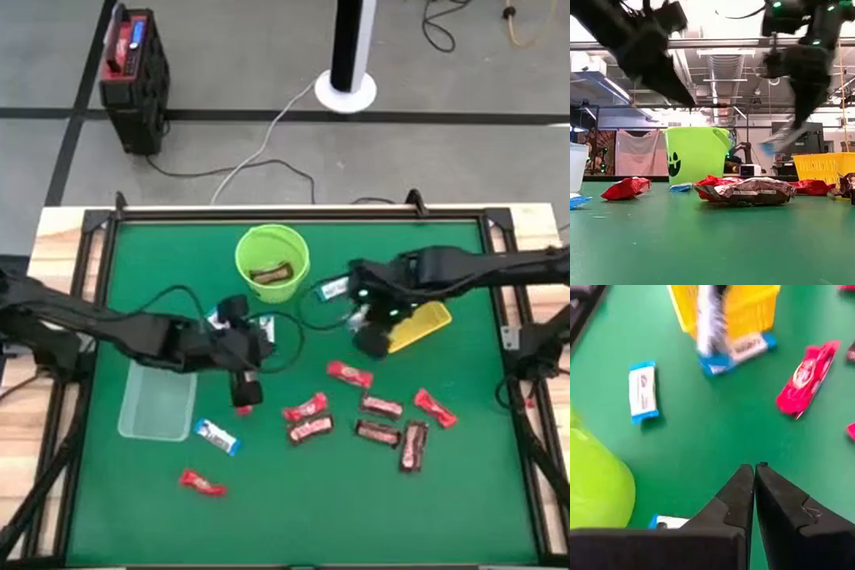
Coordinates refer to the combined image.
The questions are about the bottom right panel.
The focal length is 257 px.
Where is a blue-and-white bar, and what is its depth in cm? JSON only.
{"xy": [642, 392], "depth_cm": 30.7}
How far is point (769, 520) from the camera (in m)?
0.08
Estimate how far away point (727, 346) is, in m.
0.31
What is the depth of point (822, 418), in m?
0.25
